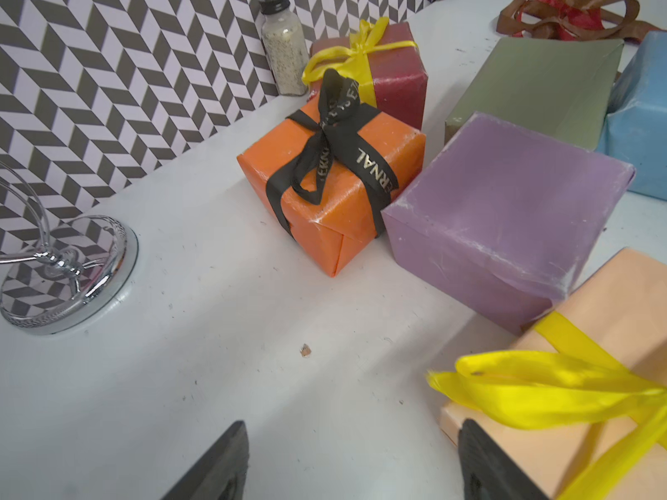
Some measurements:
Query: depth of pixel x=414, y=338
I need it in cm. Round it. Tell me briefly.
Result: The distance from the camera to pixel x=414, y=338 is 24cm.
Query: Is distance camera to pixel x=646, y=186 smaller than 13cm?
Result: no
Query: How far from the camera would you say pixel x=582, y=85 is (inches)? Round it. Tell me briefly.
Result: The distance from the camera to pixel x=582, y=85 is 11in.
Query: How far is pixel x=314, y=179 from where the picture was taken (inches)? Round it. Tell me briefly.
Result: The distance between the lens and pixel x=314, y=179 is 10in.
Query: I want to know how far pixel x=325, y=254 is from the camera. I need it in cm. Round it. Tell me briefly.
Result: The range from the camera to pixel x=325, y=254 is 26cm.
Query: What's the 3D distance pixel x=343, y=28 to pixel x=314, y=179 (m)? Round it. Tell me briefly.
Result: Measured point to point, pixel x=343, y=28 and pixel x=314, y=179 are 0.43m apart.
